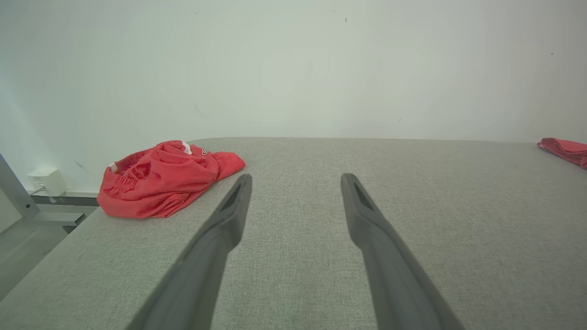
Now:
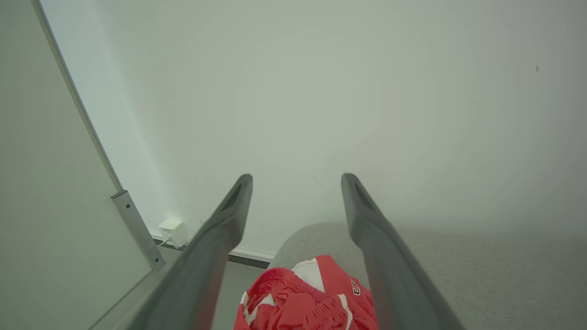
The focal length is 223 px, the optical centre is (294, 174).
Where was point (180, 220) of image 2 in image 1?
[55, 167]
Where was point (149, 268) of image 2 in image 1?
[19, 216]
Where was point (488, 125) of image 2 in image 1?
[317, 60]
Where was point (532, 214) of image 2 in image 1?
[350, 128]
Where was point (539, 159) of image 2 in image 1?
[350, 87]
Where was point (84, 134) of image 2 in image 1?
out of view
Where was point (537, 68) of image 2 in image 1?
[344, 18]
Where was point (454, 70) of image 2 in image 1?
[292, 14]
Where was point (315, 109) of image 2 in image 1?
[189, 39]
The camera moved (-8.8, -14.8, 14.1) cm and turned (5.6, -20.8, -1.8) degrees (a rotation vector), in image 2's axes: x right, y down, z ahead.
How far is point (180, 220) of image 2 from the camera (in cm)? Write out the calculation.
In image 1: (55, 167)
Lens distortion: too large to triangulate
Depth ≈ 86.8 cm
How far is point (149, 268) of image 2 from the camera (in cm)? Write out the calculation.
In image 1: (19, 216)
Lens distortion: too large to triangulate
Depth ≈ 75.1 cm
